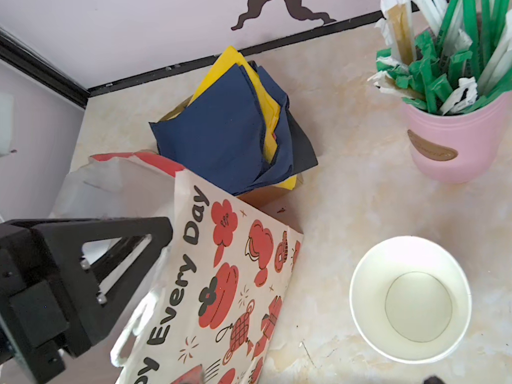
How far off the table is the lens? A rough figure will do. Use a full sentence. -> The lens's height over the table is 17 inches.
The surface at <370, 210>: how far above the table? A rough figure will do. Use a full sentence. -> Relative to the table, the height of the surface at <370, 210> is 0 inches.
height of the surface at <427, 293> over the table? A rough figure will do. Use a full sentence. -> Relative to the table, the height of the surface at <427, 293> is 3 inches.
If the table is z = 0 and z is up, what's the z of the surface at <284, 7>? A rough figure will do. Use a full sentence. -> Measured up from the table, the surface at <284, 7> is at 1 inch.
